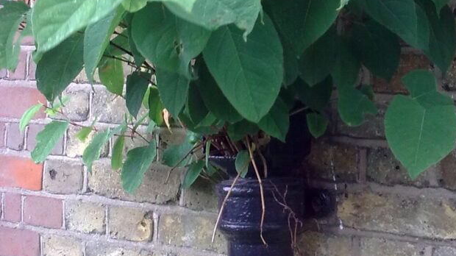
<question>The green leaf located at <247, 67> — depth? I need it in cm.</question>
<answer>126.0 cm.</answer>
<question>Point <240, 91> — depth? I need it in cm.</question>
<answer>126.2 cm.</answer>
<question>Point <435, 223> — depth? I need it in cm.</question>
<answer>169.2 cm.</answer>
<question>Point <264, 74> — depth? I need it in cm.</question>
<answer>126.4 cm.</answer>
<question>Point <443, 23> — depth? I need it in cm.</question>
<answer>157.0 cm.</answer>
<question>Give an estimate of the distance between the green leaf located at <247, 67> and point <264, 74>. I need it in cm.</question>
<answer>2.5 cm.</answer>
